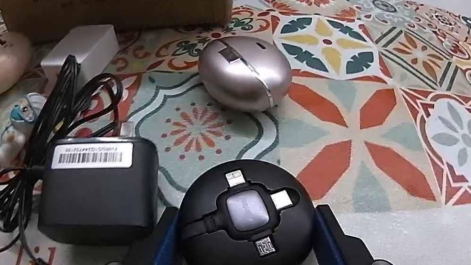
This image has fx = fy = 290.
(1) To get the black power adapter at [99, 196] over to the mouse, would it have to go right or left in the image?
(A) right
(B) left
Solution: A
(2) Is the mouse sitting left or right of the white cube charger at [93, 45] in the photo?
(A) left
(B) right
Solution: B
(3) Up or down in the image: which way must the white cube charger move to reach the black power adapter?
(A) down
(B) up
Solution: A
